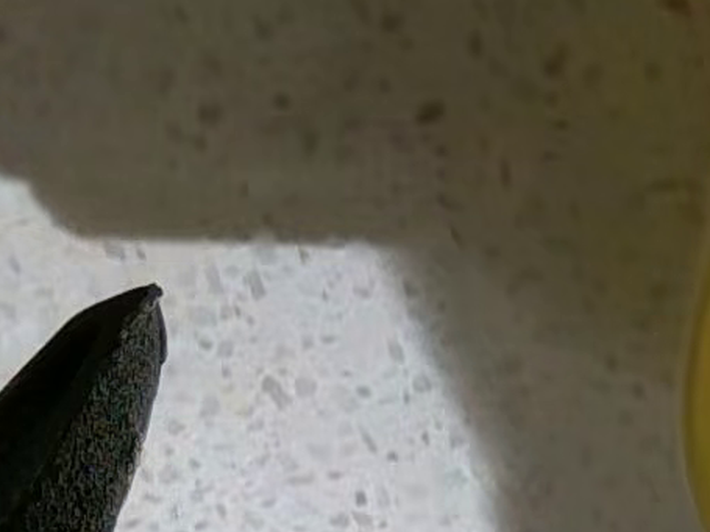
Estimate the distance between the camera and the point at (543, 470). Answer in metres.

Roughly 0.177 meters.

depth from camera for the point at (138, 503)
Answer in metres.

Roughly 0.188 meters.

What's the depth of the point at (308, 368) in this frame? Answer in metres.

Roughly 0.171 meters.

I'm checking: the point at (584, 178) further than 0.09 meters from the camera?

Yes.

